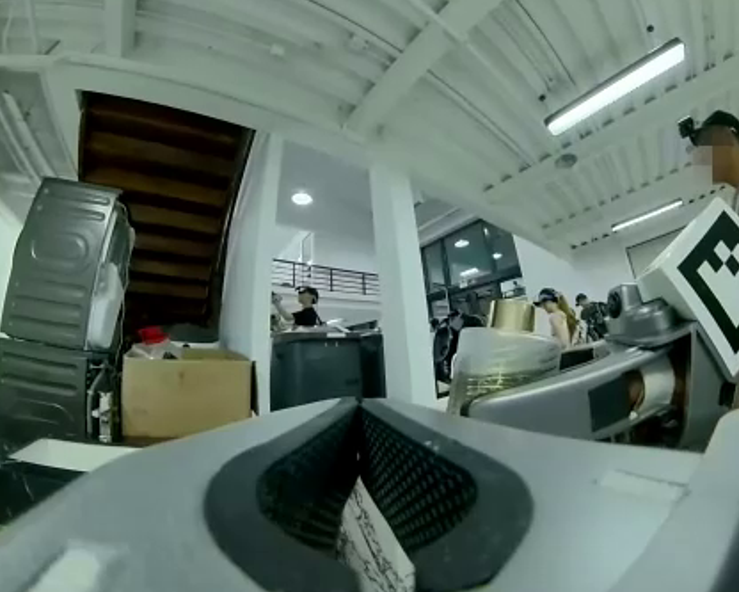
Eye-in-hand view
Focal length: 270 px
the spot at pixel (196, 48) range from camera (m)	1.03
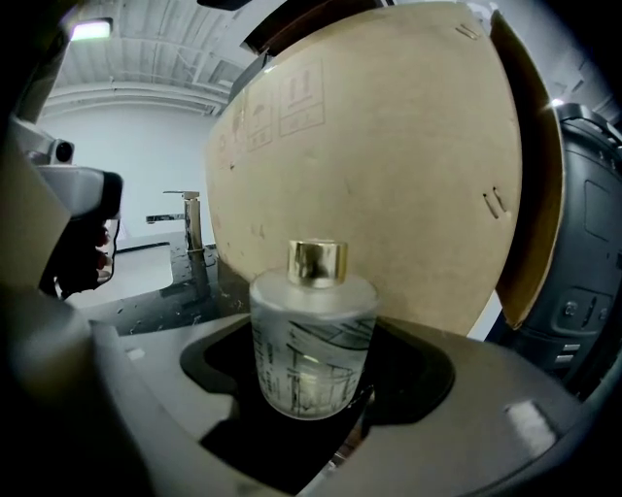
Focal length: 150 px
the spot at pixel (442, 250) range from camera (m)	0.07
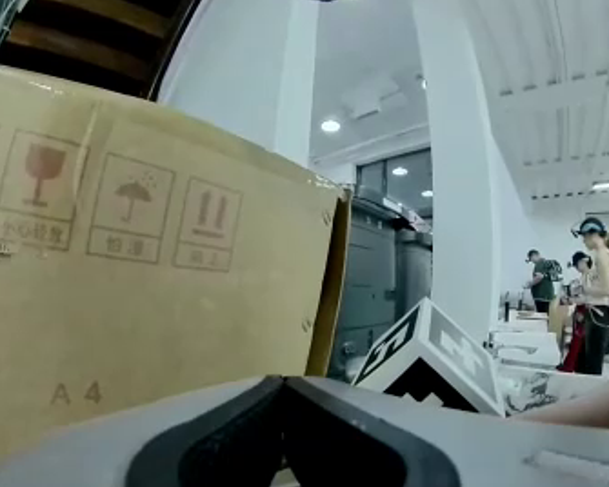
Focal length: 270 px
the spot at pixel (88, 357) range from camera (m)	0.15
